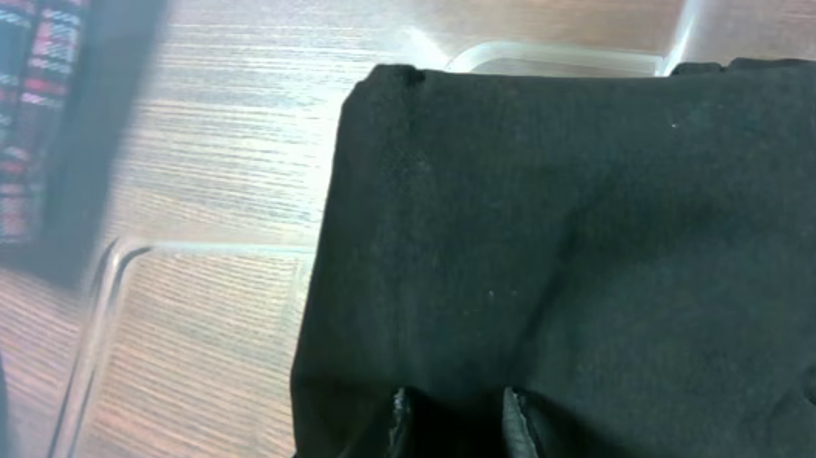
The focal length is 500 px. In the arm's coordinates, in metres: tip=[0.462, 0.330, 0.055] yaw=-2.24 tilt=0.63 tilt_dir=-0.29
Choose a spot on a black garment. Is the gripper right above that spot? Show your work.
Black garment: at (578, 257)
Spot straight below the gripper: (479, 405)
Offset right in the picture: about 0.019 m
Offset up in the picture: about 0.031 m
Picture right, in the arm's axes = (cos(yaw), sin(yaw)) = (cos(-2.24), sin(-2.24)) = (-0.620, -0.784)
Picture up, in the arm's axes = (-sin(yaw), cos(yaw)) = (0.784, -0.620)
Move = offset right * picture right + offset up * picture up = 0.019 * (-0.620, -0.784) + 0.031 * (0.784, -0.620) = (0.013, -0.034) m
Target = tip + move = (0.462, 0.330) + (0.013, -0.034) = (0.475, 0.296) m
Distance to move = sqrt(0.013^2 + (-0.034)^2) = 0.036 m
Lined up (within 0.02 m)? 0.036 >= 0.02, so no
